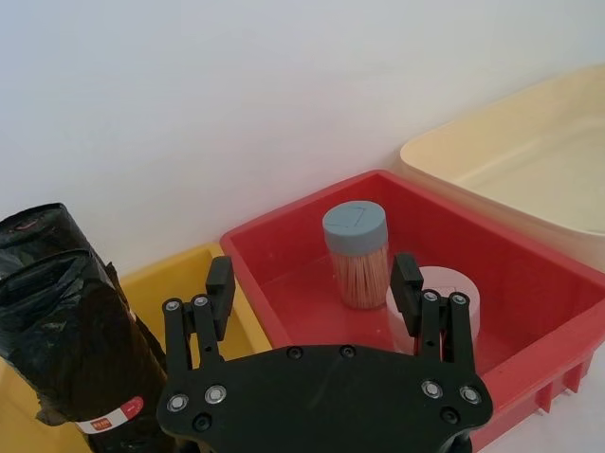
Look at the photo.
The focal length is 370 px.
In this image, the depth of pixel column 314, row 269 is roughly 39 centimeters.
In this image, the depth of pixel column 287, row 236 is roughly 37 centimeters.
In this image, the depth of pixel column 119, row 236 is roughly 30 centimeters.
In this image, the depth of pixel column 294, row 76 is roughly 34 centimeters.
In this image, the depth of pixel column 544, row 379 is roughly 18 centimeters.
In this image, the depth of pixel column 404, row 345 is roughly 23 centimeters.
